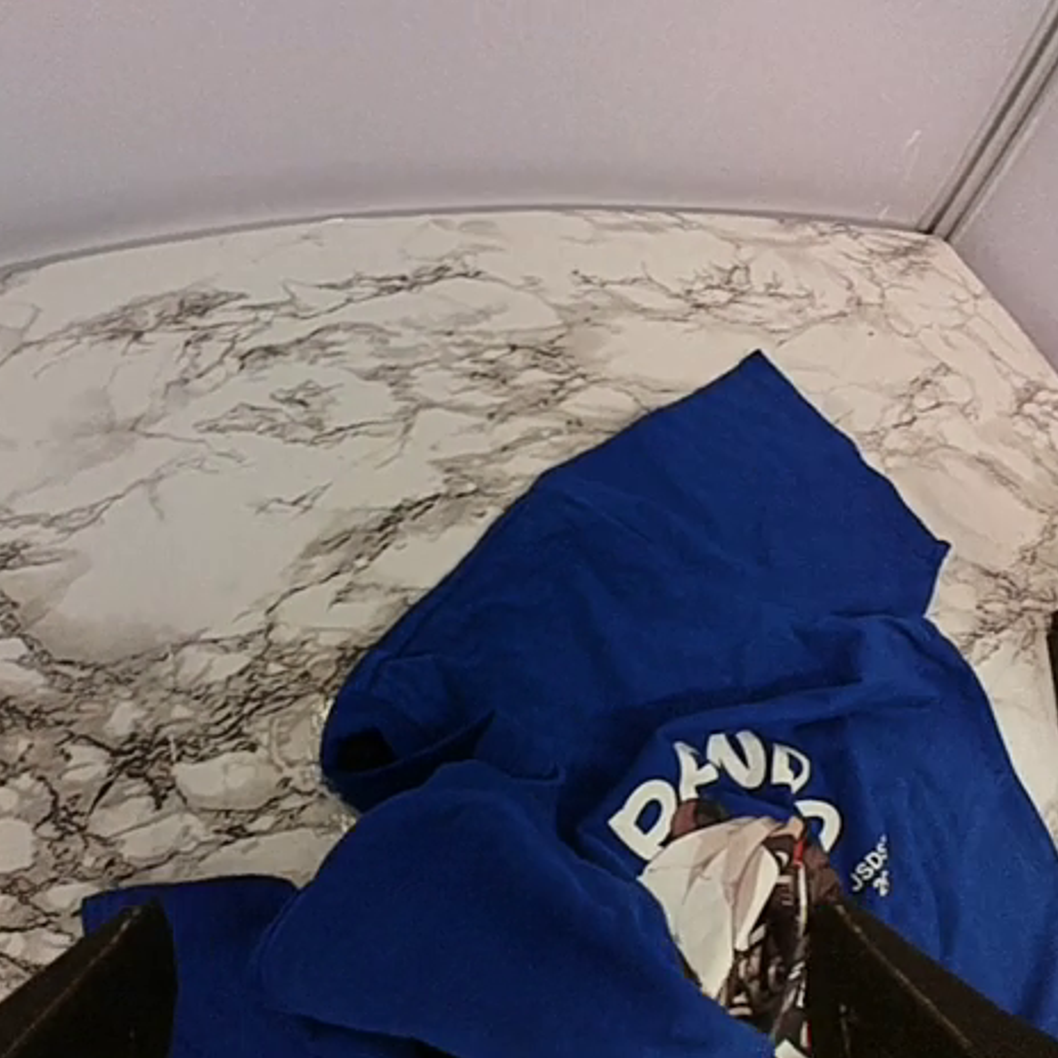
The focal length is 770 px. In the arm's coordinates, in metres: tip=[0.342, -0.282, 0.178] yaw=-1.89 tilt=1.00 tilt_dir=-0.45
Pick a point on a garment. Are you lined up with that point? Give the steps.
Garment: pixel (493, 906)
Spot straight below the gripper: (409, 969)
Error right in the image ≈ 0.021 m
Error up in the image ≈ 0.016 m
Image right, in the arm's axes = (cos(yaw), sin(yaw)) = (cos(-1.89), sin(-1.89)) = (-0.314, -0.949)
Image up, in the arm's axes = (-sin(yaw), cos(yaw)) = (0.949, -0.314)
Move = error right · image right + error up · image up = 0.021 · (-0.314, -0.949) + 0.016 · (0.949, -0.314) = (0.009, -0.025) m
New position = tip + move = (0.342, -0.282) + (0.009, -0.025) = (0.351, -0.307) m
Distance to move = √(0.009² + (-0.025)²) = 0.027 m
Lined up (within 0.02 m)? 0.027 ≥ 0.02, so no
